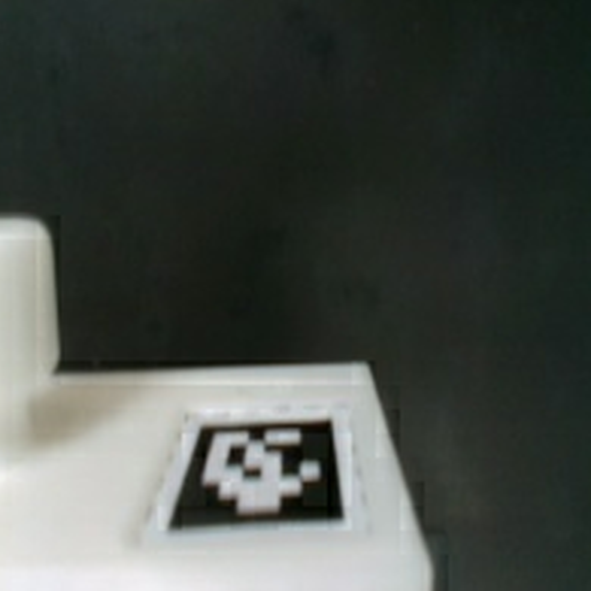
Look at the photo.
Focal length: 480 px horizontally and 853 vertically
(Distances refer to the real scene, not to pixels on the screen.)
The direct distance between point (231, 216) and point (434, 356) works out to 61 mm.
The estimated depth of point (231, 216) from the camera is 129 mm.
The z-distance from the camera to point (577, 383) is 137 mm.
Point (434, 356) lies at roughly 135 mm from the camera.
